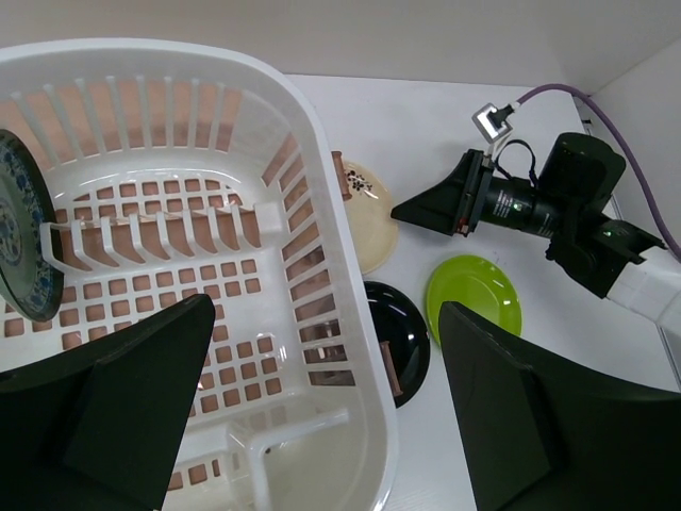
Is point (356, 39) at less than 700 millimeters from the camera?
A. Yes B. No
A. Yes
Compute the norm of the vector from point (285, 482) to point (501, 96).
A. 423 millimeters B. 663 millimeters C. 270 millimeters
B. 663 millimeters
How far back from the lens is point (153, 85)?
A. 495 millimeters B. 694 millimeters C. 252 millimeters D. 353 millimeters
D. 353 millimeters
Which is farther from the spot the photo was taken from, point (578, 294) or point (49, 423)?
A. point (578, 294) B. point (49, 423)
A. point (578, 294)
